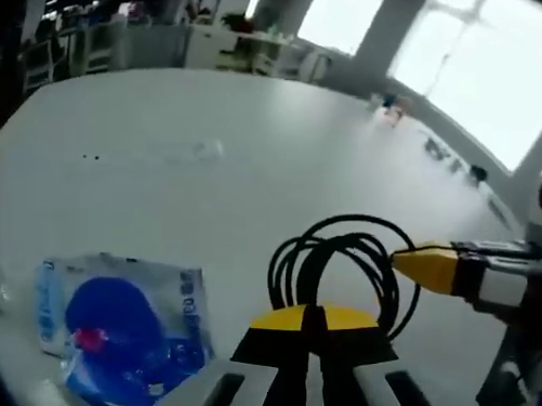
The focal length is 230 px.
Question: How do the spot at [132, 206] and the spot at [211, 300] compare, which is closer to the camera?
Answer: Pretty sure it's the spot at [211, 300].

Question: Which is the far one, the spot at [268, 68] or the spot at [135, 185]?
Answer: I'd go with the spot at [268, 68].

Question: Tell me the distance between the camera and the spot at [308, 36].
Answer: Close to 3223 millimeters.

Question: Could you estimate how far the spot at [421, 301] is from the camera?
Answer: Around 274 millimeters.

